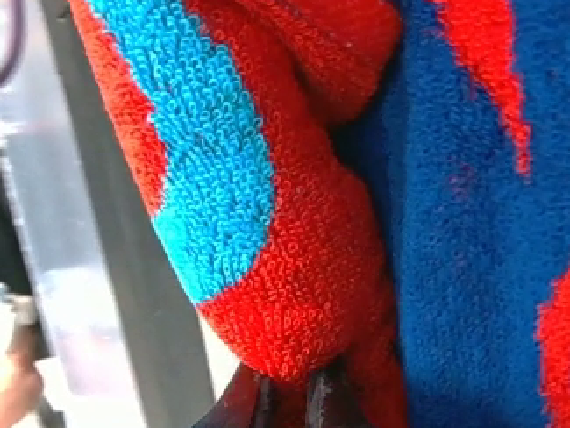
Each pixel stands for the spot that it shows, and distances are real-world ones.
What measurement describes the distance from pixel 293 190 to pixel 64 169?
1.081 ft

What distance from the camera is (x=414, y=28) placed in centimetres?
10.9

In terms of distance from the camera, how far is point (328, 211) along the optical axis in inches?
4.57

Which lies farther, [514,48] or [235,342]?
[235,342]

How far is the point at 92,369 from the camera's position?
0.502 metres

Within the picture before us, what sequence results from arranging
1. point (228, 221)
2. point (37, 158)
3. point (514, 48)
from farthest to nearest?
point (37, 158) > point (228, 221) > point (514, 48)

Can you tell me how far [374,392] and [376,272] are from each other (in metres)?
0.024

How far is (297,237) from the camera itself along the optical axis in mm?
115

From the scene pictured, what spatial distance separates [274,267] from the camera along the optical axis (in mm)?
116

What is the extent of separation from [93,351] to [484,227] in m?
0.417

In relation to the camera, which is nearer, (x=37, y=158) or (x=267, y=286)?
(x=267, y=286)

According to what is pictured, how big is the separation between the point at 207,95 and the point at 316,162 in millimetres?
21

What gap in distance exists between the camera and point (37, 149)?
476 millimetres

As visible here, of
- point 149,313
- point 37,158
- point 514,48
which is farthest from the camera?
point 37,158

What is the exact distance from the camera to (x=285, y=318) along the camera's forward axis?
11.8 centimetres

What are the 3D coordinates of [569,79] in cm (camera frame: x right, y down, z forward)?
(3.6, -1.7, 8.6)

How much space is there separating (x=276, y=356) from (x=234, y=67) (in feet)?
0.162

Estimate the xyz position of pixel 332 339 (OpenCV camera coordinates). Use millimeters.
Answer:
(8, 22, 121)

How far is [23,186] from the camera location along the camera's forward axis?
0.585 meters

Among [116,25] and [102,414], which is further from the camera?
[102,414]

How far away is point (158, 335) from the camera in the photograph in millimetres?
313

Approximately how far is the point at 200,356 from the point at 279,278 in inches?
6.47

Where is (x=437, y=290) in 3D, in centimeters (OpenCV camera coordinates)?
(2.5, 1.3, 11.3)
